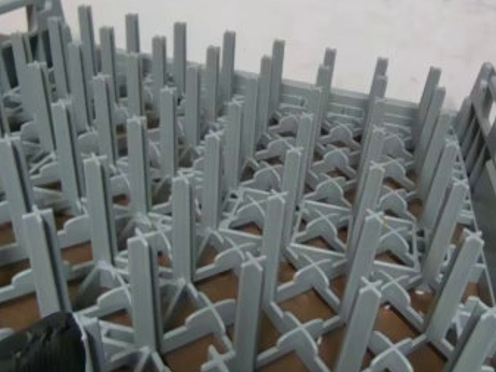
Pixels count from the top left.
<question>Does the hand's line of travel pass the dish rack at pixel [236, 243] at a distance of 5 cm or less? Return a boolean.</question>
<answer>false</answer>
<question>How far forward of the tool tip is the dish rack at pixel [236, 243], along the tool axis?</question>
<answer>I'd say 21.2 cm.</answer>
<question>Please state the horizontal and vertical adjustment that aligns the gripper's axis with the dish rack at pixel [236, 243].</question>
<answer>Move 4.2 cm left and 12.2 cm down.</answer>
